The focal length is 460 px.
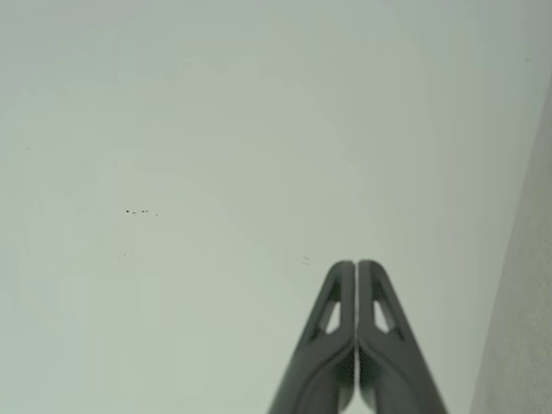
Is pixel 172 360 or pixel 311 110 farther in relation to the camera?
pixel 172 360

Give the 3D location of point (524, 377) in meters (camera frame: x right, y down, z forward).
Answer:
(0.205, 0.141, 0.334)

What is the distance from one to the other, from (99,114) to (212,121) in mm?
154

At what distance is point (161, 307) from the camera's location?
807 mm

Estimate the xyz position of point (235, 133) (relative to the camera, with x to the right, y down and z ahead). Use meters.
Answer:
(-0.053, -0.099, 0.636)

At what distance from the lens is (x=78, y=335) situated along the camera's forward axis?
86.8 centimetres

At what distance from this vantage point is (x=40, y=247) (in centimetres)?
78.7

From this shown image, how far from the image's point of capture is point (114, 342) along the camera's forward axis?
2.832ft

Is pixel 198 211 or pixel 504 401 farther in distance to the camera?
pixel 198 211

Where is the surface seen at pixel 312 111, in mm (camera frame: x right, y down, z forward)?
(48, -125, 597)

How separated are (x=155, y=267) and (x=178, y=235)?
0.262ft

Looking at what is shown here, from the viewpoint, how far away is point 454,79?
1.768 feet

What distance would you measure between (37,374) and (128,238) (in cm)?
42.6

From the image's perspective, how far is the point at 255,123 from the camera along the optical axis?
62.2 centimetres

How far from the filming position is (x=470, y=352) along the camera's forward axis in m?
0.759

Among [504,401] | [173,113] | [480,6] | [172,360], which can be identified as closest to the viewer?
[504,401]

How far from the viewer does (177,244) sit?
0.743 meters

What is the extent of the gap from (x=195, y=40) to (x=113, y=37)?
0.338 ft

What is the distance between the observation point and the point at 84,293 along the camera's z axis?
2.683ft

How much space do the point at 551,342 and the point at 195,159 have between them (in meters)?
0.513

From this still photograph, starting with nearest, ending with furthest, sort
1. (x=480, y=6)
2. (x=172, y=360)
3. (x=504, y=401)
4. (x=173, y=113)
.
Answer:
(x=504, y=401) < (x=480, y=6) < (x=173, y=113) < (x=172, y=360)

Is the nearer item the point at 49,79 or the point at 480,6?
the point at 480,6

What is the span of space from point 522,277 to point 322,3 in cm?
37.6
